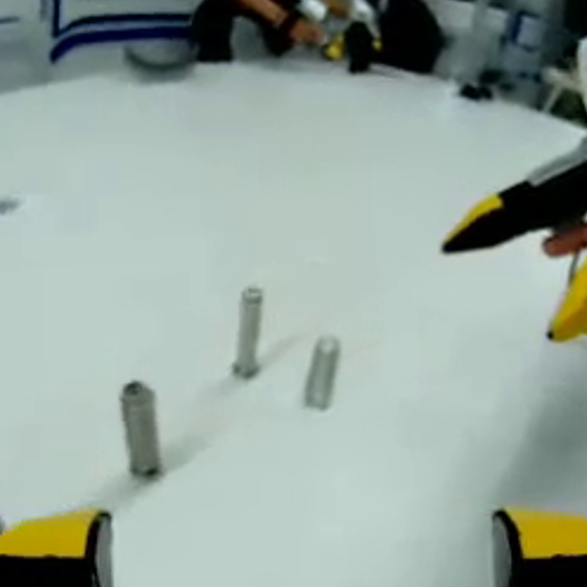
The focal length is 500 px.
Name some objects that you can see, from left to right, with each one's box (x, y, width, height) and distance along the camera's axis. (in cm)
- metal cylinder: [121, 381, 40, 97], 20.0 cm
- metal cylinder: [232, 286, 31, 93], 29.3 cm
- metal cylinder: [305, 336, 36, 73], 28.7 cm

